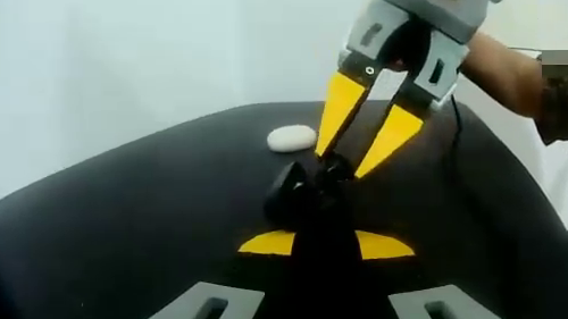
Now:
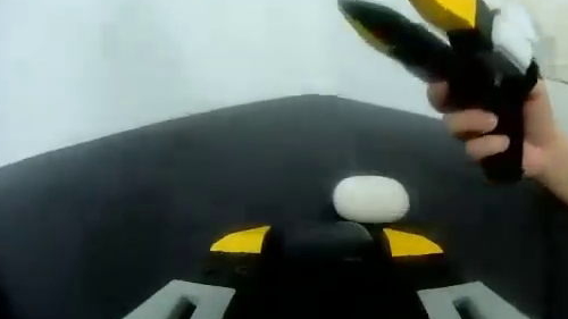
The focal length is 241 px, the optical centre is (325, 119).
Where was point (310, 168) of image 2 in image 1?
[251, 139]
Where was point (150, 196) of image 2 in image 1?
[141, 176]
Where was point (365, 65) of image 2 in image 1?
[283, 71]
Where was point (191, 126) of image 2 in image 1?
[153, 140]
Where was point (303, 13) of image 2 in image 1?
[227, 37]
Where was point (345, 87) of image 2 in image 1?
[271, 94]
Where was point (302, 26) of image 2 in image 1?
[227, 48]
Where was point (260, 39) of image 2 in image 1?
[195, 63]
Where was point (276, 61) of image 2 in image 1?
[210, 81]
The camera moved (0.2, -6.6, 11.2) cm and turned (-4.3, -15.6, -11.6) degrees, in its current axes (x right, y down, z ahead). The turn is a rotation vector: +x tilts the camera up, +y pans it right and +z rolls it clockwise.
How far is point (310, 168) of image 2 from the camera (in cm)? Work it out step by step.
Match in image 1: (251, 139)
Lens distortion: small
Corrected for the turn = (251, 139) rotated by (4.3, 15.6, 11.6) degrees = (318, 112)
Disparity in y = 112 - 168 = -56 px
Pixels from centre = 112 - 119 = -7 px
Depth = (focal length × move down - pixels from centre × move ahead) / disparity = (241 × (-6.6) - (-7) × 11.2) / (-56) = (-1590.6 - (-78.4)) / (-56) = -1512.2 / (-56) = 27.0 cm
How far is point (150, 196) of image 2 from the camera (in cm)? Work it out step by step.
Match in image 1: (141, 176)
Lens distortion: too large to triangulate
Depth ≈ 18.4 cm
